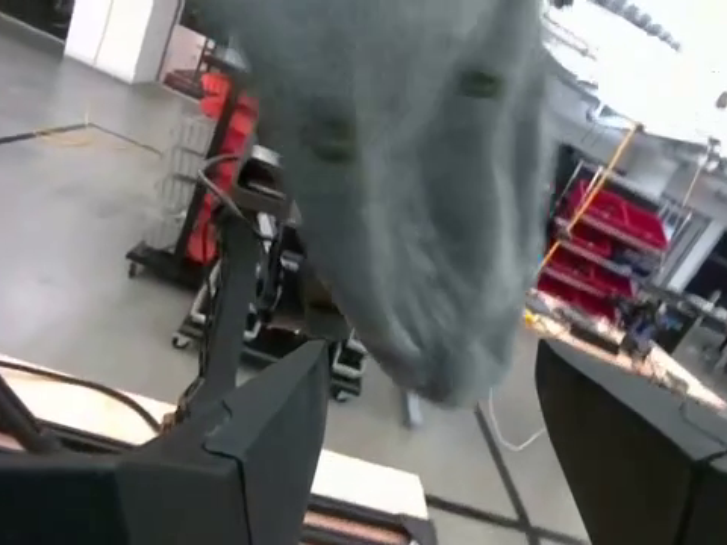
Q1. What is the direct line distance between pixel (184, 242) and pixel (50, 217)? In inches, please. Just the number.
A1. 32.7

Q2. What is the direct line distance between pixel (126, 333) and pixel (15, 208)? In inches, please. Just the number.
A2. 48.3

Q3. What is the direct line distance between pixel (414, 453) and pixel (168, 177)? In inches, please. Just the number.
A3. 75.7

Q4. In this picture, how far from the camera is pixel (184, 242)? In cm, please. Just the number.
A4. 273.2

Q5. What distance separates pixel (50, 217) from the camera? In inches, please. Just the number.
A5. 112.7

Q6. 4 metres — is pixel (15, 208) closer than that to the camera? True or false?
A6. true

